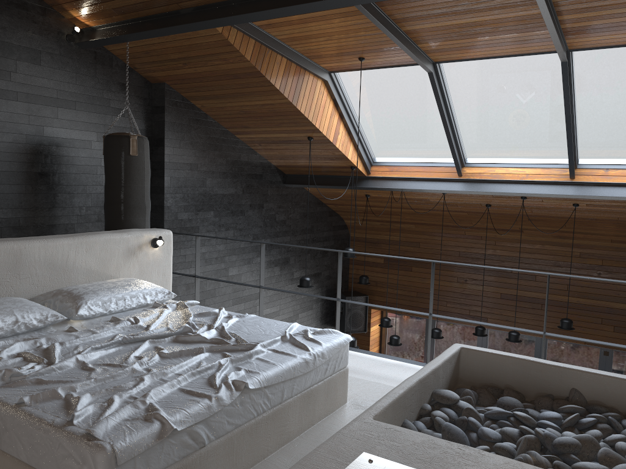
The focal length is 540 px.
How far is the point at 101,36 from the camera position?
17.3ft

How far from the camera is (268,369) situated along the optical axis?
105 inches

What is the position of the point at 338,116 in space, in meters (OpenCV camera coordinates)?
(0.33, -1.47, 6.83)

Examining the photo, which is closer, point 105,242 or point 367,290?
point 105,242

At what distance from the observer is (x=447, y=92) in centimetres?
613

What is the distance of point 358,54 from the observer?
18.9 ft

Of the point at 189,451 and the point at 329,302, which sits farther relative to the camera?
the point at 329,302

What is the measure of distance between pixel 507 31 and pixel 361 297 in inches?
229

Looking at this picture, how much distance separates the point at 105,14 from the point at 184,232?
2.58 metres

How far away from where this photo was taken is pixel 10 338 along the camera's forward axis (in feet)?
9.91

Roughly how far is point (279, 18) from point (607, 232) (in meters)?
5.46

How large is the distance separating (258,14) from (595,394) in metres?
3.47

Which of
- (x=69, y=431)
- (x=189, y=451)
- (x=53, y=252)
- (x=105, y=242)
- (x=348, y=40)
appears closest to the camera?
(x=69, y=431)

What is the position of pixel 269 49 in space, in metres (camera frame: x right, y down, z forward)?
(-0.44, -1.88, 5.53)

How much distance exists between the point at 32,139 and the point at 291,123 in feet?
9.13

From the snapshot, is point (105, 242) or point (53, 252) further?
point (105, 242)

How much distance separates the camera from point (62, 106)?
17.5 feet

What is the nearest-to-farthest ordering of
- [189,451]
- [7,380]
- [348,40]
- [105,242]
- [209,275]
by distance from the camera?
1. [189,451]
2. [7,380]
3. [105,242]
4. [348,40]
5. [209,275]

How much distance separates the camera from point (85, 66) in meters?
5.51

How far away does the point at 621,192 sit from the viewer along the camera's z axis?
19.6 ft

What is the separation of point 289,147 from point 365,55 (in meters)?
1.85

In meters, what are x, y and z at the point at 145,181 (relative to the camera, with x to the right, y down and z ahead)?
(-1.61, -0.50, 5.22)

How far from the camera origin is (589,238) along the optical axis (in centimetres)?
788
